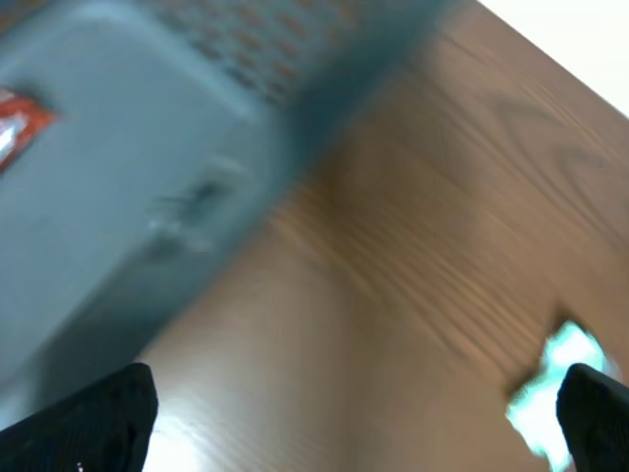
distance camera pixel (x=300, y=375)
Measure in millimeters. 366 millimetres
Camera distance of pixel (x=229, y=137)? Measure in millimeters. 397 millimetres
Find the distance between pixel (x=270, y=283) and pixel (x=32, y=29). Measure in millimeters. 302 millimetres
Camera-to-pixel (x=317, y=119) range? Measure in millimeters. 413 millimetres
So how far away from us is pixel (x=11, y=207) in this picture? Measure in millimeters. 360 millimetres
